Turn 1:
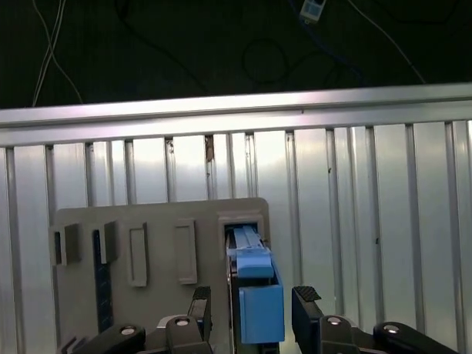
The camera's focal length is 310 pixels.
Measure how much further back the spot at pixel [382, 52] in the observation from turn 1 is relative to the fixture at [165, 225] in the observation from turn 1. Taking the fixture at [165, 225] in the observation from turn 1 as the reference, the spot at pixel [382, 52] in the observation from turn 1 is farther away by 835 mm.
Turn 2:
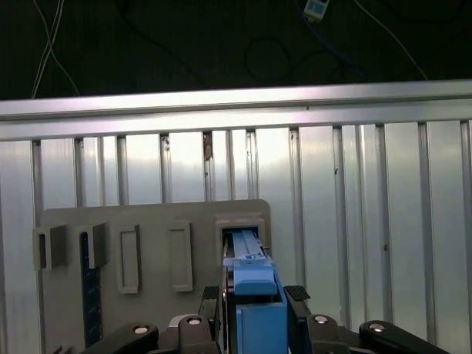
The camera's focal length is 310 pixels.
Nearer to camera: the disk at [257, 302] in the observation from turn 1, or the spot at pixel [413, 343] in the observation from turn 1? Of the disk at [257, 302] in the observation from turn 1 and the spot at pixel [413, 343] in the observation from turn 1, the camera is closer to the spot at pixel [413, 343] in the observation from turn 1.
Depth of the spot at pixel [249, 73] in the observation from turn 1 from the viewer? The estimated depth of the spot at pixel [249, 73] in the observation from turn 1 from the camera is 1119 mm.
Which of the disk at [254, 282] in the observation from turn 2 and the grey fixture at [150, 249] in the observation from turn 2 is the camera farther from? When the disk at [254, 282] in the observation from turn 2 and the grey fixture at [150, 249] in the observation from turn 2 are compared by camera distance, the farther is the grey fixture.
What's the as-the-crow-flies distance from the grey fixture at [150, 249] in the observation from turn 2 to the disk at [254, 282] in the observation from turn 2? A string stretched from the grey fixture at [150, 249] in the observation from turn 2 to the disk at [254, 282] in the observation from turn 2 would measure 164 mm.
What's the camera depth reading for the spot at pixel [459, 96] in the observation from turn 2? The spot at pixel [459, 96] in the observation from turn 2 appears at a camera distance of 279 mm.
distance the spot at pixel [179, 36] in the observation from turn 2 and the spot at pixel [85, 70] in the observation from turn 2 The straight-line distance between the spot at pixel [179, 36] in the observation from turn 2 and the spot at pixel [85, 70] in the observation from turn 2 is 362 mm.
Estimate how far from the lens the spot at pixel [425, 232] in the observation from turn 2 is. In camera coordinates, the spot at pixel [425, 232] in the observation from turn 2 has a depth of 279 mm.
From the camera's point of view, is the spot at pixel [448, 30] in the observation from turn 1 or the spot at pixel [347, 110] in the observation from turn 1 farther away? Between the spot at pixel [347, 110] in the observation from turn 1 and the spot at pixel [448, 30] in the observation from turn 1, the greater distance from the camera belongs to the spot at pixel [448, 30] in the observation from turn 1.
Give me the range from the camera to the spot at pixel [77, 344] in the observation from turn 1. The spot at pixel [77, 344] in the observation from turn 1 is at a depth of 273 mm.
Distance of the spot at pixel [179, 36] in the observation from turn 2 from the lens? The depth of the spot at pixel [179, 36] in the observation from turn 2 is 1101 mm.
